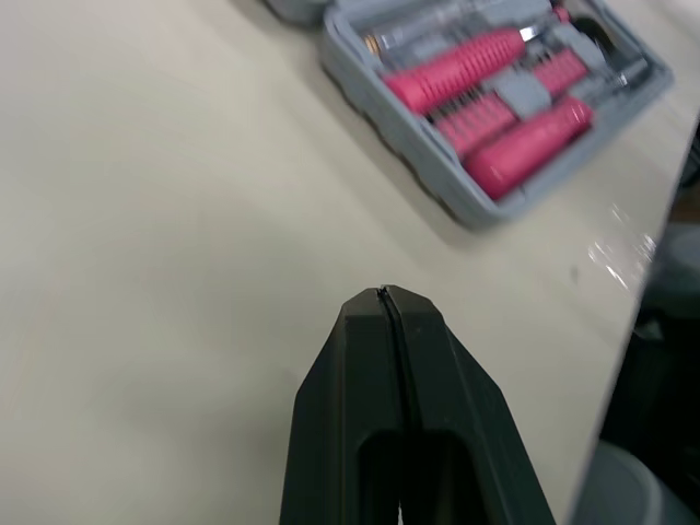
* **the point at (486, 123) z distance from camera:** 18 centimeters
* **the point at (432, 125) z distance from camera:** 18 centimeters
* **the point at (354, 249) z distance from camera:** 15 centimeters
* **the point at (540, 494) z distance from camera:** 5 centimeters
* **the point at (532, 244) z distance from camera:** 17 centimeters
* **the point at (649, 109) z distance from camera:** 23 centimeters
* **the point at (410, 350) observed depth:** 7 centimeters
